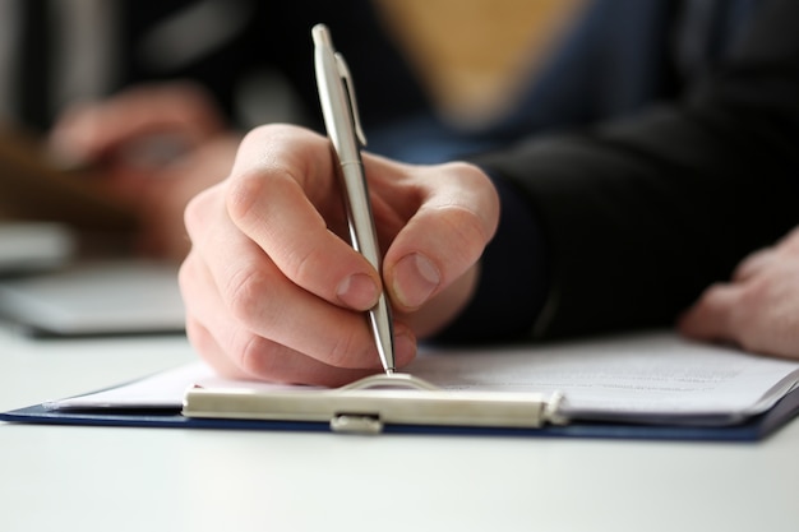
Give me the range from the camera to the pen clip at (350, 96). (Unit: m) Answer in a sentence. The distance between the lens and the pen clip at (350, 96) is 0.589 m.
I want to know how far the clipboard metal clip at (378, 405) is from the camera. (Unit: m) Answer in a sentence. The estimated depth of the clipboard metal clip at (378, 405) from the camera is 0.501 m.
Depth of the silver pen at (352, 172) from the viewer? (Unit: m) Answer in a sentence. The camera is separated from the silver pen at (352, 172) by 0.567 m.
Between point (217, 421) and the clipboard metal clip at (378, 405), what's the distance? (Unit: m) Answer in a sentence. Point (217, 421) and the clipboard metal clip at (378, 405) are 0.053 m apart.
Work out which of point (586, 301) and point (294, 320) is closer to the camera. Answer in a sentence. Point (586, 301) and point (294, 320) differ in depth, and the closer of them is point (294, 320).
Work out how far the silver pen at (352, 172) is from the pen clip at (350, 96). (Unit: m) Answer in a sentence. The Euclidean distance from the silver pen at (352, 172) to the pen clip at (350, 96) measures 0.036 m.
